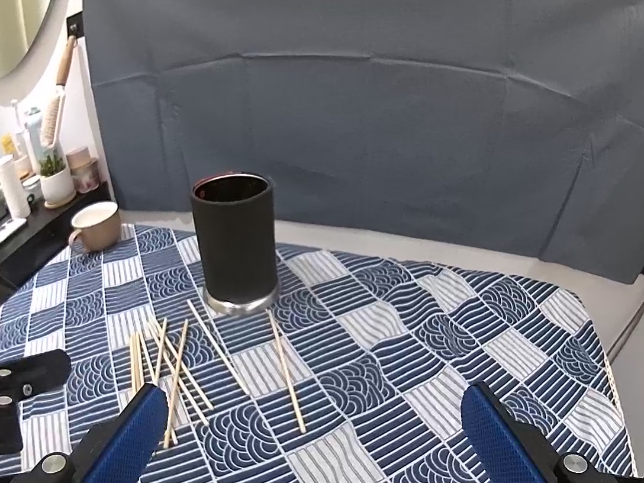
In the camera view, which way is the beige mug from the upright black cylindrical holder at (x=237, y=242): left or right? Left.
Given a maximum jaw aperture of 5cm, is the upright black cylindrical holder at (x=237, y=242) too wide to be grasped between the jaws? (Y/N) Y.
